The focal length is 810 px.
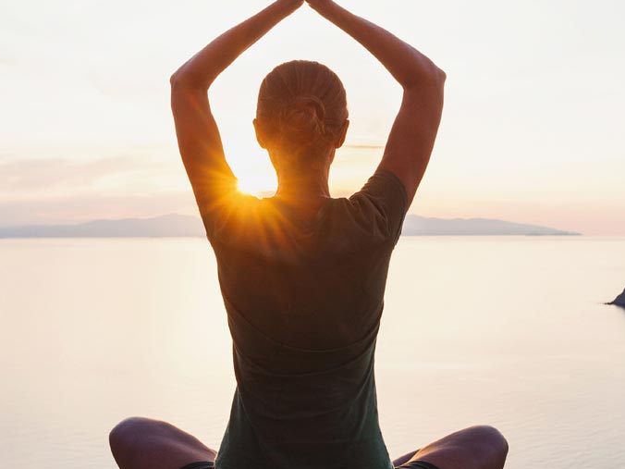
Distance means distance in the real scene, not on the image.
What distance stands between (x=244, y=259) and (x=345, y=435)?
660 millimetres

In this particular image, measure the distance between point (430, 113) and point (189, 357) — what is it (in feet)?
158

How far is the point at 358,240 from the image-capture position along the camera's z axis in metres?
2.46

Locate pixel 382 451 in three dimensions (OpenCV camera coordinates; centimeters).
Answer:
(23, 73, 272)

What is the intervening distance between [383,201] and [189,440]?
4.79 feet

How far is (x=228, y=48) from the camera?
110 inches

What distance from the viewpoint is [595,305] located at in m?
79.2

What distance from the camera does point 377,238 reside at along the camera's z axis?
97.4 inches

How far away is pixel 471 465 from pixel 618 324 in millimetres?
66392

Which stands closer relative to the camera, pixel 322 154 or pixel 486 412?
pixel 322 154

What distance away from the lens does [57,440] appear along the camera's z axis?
97.1 ft

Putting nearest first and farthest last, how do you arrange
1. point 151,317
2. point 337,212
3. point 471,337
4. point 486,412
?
point 337,212 < point 486,412 < point 471,337 < point 151,317

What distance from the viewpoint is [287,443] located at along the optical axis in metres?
2.58

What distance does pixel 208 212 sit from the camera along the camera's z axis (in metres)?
2.55

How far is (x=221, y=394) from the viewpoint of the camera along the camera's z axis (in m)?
38.2

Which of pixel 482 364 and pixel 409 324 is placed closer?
pixel 482 364

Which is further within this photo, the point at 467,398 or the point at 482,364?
the point at 482,364

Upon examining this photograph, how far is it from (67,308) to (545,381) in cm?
4683

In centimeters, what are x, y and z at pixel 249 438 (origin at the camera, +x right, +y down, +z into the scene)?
(-21, 66, 263)

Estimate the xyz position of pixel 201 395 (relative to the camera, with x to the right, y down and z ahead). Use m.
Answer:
(-5.29, 7.63, 38.24)

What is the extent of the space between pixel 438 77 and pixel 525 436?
30.7 meters

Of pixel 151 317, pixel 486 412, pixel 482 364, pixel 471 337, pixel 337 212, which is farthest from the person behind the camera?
pixel 151 317

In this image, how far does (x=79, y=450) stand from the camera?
28.5 m
